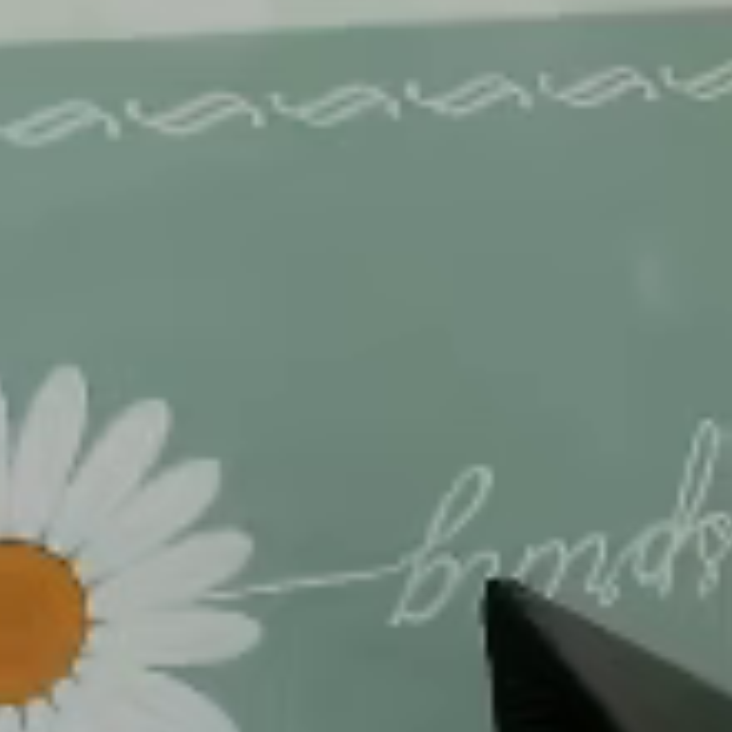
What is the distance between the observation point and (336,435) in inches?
15.04

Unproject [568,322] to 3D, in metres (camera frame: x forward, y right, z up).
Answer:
(0.406, 0.050, 0.011)

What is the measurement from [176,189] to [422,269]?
0.064 metres

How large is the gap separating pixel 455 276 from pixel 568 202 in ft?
0.118

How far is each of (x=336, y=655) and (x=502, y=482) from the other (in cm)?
6.0

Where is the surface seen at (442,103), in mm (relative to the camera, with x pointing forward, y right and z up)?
(392, 18, 64)

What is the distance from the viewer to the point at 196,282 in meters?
0.369

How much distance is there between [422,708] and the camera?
1.281ft

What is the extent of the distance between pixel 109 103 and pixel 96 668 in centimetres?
12.9

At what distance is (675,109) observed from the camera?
0.417 meters

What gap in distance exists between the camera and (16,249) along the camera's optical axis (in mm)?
353

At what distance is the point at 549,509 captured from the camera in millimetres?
404

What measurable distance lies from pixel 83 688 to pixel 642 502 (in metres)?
0.150

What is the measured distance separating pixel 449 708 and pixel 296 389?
88 mm

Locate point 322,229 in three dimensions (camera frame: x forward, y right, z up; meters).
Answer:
(0.381, -0.010, 0.032)

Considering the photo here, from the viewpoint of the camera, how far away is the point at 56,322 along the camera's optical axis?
1.168ft

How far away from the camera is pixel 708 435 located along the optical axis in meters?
0.421

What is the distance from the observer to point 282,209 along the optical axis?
0.377m
